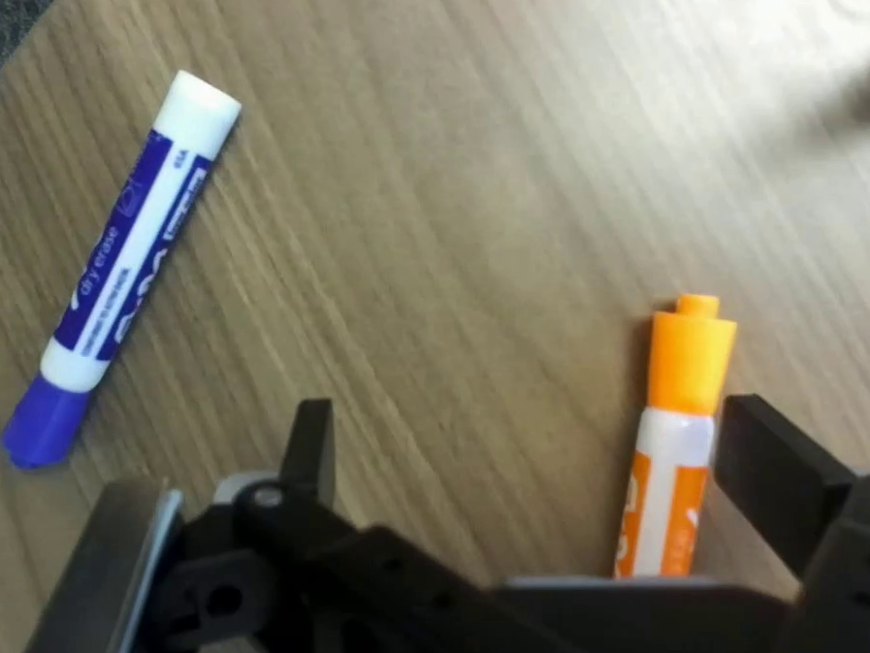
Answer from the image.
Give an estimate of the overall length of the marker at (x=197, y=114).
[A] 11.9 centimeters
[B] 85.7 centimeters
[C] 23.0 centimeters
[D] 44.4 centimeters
A
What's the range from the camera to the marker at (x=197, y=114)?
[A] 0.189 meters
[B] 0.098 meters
A
